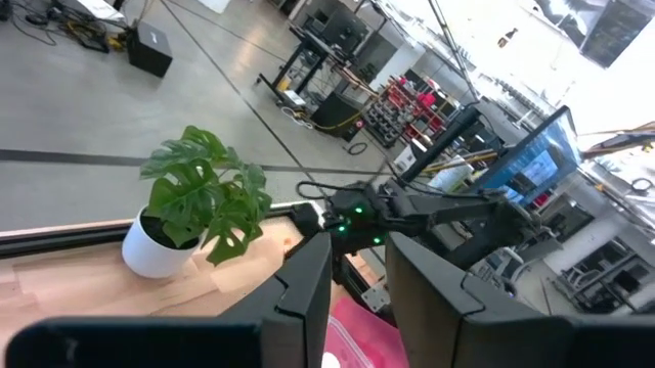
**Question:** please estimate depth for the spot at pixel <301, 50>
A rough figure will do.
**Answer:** 476 centimetres

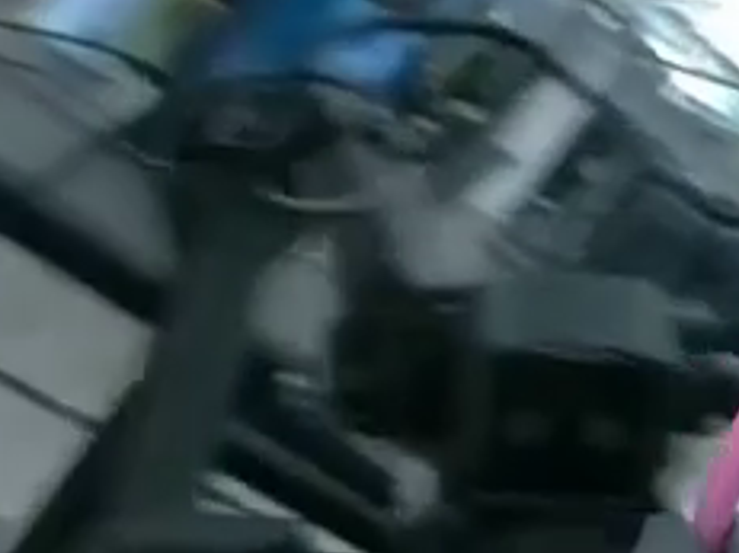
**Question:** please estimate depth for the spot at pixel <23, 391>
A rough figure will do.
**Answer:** 281 centimetres

